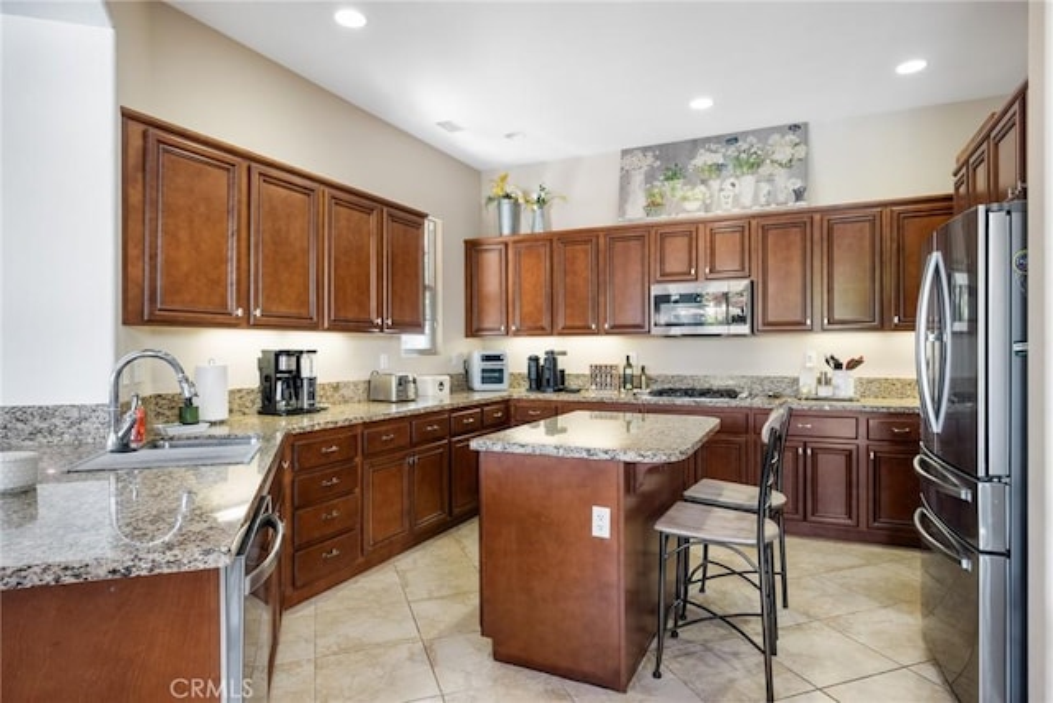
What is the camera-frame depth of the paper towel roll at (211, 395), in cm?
289.1
